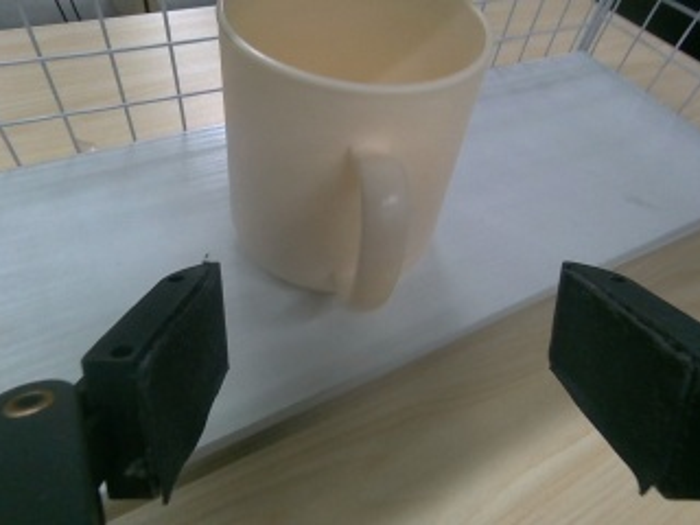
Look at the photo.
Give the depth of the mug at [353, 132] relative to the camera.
127 mm

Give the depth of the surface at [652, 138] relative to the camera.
289 mm

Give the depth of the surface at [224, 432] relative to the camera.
152 mm

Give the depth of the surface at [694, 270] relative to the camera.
246 mm

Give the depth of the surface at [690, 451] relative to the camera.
68 mm

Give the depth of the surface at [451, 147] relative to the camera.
151 mm

